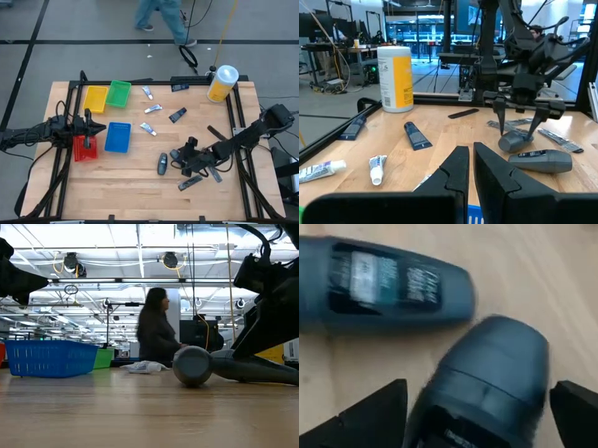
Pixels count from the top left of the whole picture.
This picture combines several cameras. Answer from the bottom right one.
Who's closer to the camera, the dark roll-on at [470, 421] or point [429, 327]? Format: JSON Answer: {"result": "dark roll-on at [470, 421]"}
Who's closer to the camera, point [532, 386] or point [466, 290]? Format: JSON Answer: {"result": "point [532, 386]"}
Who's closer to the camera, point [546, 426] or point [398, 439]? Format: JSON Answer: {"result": "point [398, 439]"}
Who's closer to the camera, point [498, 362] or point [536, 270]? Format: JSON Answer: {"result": "point [498, 362]"}
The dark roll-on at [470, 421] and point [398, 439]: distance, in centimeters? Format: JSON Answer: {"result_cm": 2.4}
